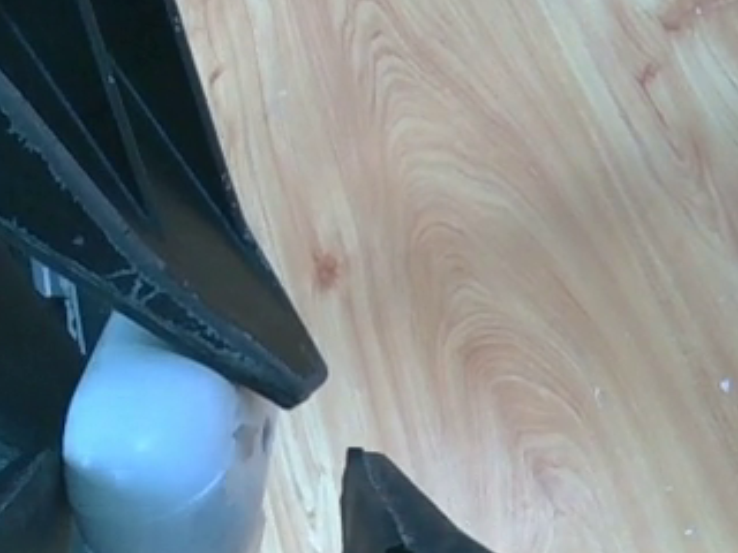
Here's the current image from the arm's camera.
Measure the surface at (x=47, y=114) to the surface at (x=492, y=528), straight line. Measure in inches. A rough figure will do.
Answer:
10 in.
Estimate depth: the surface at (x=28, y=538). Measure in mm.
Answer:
116 mm.
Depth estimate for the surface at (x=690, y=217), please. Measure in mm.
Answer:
350 mm.
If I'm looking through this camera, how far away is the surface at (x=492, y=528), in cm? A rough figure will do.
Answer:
35 cm.
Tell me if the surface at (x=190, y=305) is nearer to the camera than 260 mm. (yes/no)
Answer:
Yes.
